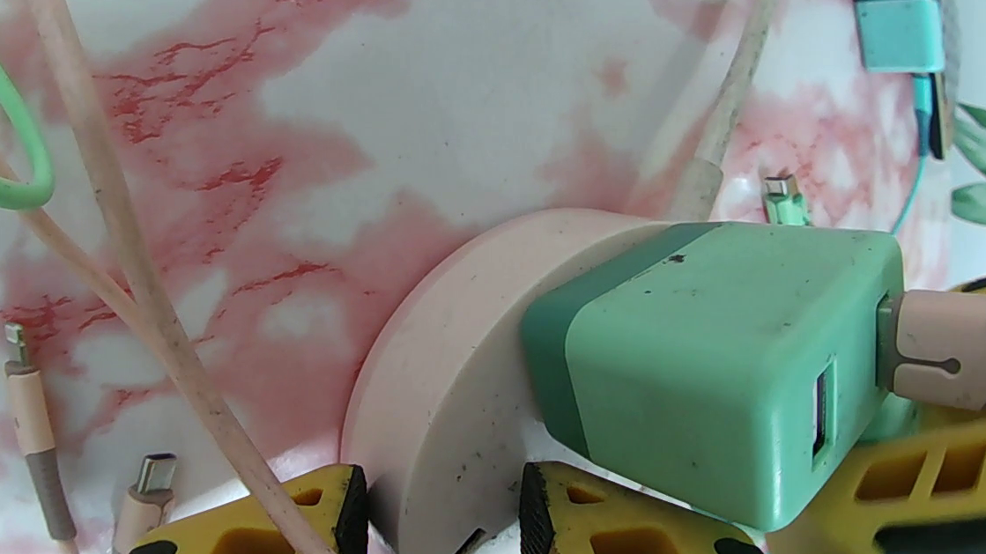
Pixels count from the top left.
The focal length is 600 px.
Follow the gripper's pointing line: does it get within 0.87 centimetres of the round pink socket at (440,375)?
no
